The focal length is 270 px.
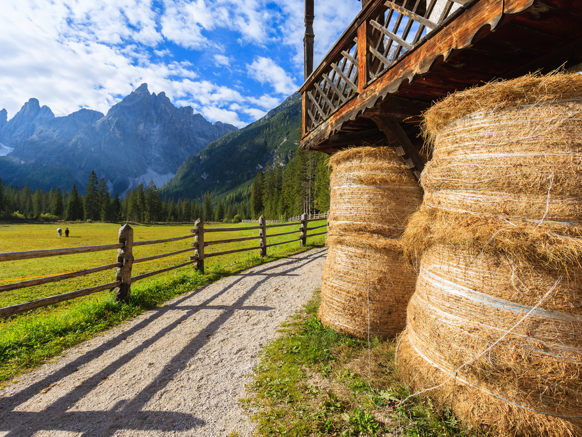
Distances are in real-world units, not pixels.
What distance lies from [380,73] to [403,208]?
1.79m

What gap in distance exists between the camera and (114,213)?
74.9 metres

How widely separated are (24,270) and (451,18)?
57.1ft

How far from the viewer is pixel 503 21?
198cm

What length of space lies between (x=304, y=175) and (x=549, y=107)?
44.9 meters

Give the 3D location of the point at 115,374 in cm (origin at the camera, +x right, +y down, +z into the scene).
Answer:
(-226, 202, 356)

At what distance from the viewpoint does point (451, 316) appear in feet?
7.09

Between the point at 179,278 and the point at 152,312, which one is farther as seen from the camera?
the point at 179,278

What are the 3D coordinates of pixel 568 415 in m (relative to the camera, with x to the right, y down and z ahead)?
(1.88, 1.33, 1.73)

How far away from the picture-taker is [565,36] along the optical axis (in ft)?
7.33

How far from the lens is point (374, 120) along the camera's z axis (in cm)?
371

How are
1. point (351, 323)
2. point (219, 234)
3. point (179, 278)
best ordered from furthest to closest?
point (219, 234)
point (179, 278)
point (351, 323)

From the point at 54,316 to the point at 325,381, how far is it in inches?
201

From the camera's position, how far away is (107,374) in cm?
357

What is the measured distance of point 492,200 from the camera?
6.61 ft

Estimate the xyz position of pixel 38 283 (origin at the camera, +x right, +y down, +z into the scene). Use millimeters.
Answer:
(-4195, 1083, 4639)

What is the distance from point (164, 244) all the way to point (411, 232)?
80.0ft

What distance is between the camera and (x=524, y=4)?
6.05 ft

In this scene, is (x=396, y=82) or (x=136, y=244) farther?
(x=136, y=244)

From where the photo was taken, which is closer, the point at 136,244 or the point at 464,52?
the point at 464,52

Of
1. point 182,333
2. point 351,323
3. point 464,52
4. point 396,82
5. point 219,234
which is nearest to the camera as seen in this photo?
point 464,52

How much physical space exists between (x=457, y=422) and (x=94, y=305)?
6155 millimetres

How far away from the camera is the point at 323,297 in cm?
420
